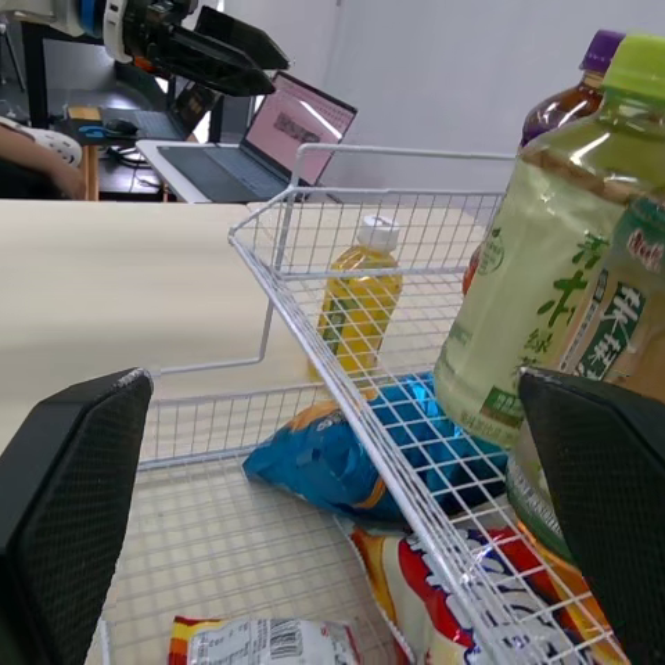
Input: In the camera's frame, with x right, y down, z forward, what is the (x, y, z) position of the laptop in centimetres?
Output: -10.6, -35.5, 120.2
